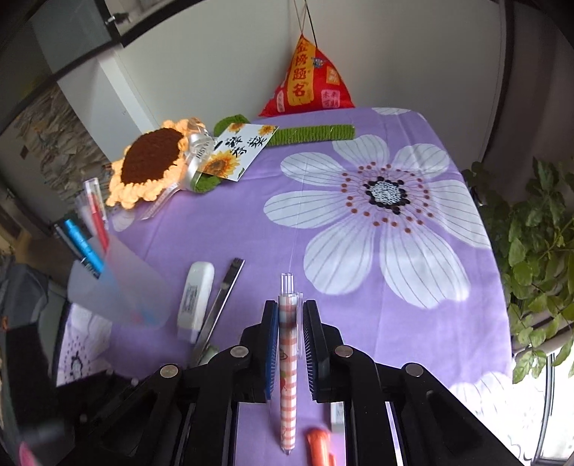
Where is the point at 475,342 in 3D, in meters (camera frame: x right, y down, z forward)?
(0.153, 0.085, 0.124)

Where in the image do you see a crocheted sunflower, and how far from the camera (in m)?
(149, 164), 0.296 m

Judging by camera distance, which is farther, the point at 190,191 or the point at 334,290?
the point at 190,191

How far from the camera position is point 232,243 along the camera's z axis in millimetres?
239

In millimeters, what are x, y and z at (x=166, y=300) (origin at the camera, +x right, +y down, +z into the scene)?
(-126, 69, 210)

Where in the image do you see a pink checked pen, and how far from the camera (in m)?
[289,366], 0.106 m

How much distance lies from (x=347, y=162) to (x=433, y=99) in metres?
0.461

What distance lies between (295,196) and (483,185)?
47.2cm

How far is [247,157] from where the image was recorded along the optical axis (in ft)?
0.931

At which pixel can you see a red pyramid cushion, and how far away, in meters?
(310, 85), 0.375 meters

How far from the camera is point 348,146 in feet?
0.953

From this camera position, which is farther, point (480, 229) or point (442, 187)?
point (442, 187)

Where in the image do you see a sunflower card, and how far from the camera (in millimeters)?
[239,149], 296 millimeters

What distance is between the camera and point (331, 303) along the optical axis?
0.179 metres

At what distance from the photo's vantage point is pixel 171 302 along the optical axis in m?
0.213

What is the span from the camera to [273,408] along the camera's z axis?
0.450ft

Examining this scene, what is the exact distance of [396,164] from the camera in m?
0.252

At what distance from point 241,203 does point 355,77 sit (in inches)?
18.02

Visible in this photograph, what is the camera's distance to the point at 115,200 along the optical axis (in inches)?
11.64

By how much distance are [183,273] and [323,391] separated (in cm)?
20.9

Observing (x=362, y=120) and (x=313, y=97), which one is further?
(x=313, y=97)

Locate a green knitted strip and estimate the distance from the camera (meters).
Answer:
[314, 134], 0.298 meters
